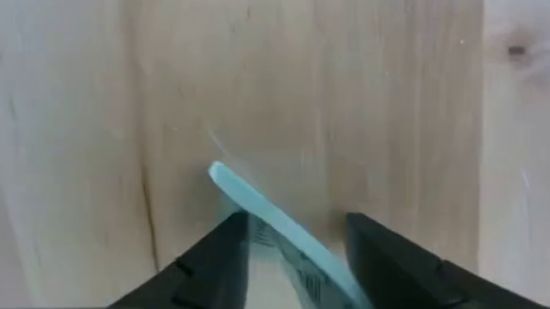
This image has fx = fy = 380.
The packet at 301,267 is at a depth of 0.100 meters.
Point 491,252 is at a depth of 0.113 meters.
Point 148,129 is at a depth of 0.103 meters.
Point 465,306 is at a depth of 0.058 meters.
